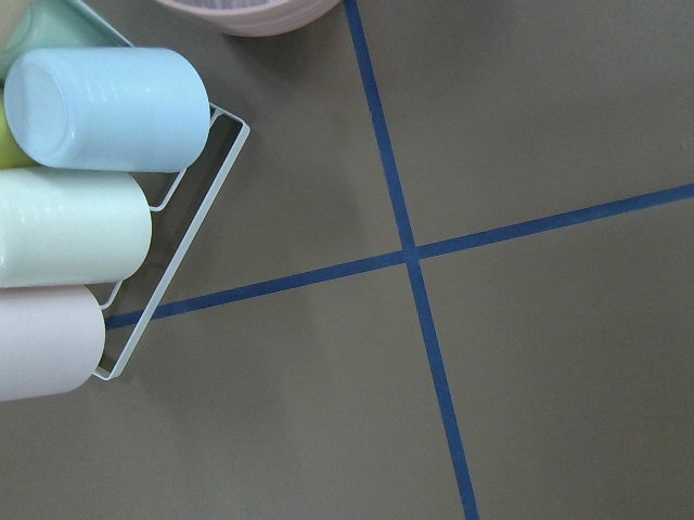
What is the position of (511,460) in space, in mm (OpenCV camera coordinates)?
(118, 143, 364)

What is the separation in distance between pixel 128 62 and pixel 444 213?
228 millimetres

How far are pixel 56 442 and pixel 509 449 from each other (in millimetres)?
351

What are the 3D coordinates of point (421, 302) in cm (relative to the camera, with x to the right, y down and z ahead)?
(5.5, 3.0, 37.5)

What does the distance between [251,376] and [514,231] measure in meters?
0.226

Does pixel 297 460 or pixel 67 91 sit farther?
pixel 297 460

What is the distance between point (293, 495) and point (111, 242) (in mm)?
230

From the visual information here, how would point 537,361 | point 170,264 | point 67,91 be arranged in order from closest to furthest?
point 67,91 → point 537,361 → point 170,264

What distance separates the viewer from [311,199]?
38.6 cm

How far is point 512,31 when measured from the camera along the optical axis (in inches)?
14.73

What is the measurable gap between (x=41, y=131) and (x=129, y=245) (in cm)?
7.5

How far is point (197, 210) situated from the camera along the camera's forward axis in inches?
15.50

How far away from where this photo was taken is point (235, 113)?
394 mm

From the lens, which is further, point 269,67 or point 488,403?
point 269,67

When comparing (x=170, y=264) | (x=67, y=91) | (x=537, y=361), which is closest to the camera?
(x=67, y=91)

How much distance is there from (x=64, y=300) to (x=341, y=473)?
226 millimetres

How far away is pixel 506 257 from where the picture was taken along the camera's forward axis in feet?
1.212

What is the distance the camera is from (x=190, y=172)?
0.394m

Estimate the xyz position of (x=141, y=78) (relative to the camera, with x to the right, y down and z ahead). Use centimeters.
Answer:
(-11.1, -9.9, 27.1)

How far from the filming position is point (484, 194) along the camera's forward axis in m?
0.373

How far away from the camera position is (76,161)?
10.17 inches

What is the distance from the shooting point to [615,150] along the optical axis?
1.194ft
